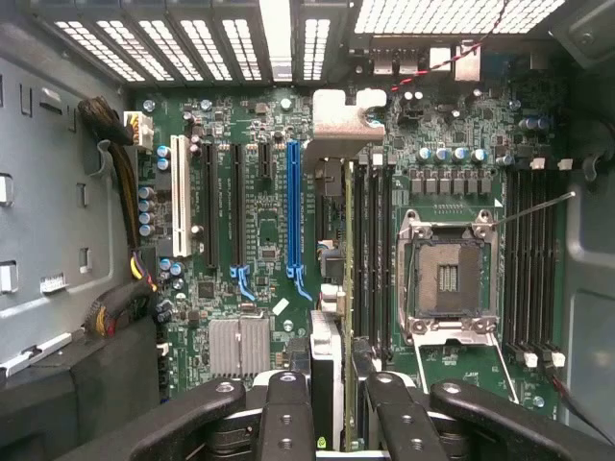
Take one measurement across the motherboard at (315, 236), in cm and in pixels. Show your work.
Real size ~ 31.7 cm
Edge pixels: (143, 236), (563, 236)
Apparent size = 563 - 143 = 420 px
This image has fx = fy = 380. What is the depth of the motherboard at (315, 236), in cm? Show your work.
Distance from the camera = focal length * real size / apparent size = 380 * 31.7 / 420 = 28.7 cm
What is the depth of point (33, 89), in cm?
18.0
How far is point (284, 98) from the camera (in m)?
0.277
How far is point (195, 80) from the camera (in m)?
0.262
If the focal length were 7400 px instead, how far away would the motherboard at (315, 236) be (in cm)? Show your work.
Distance from the camera = focal length * real size / apparent size = 7400 * 31.7 / 420 = 558.5 cm
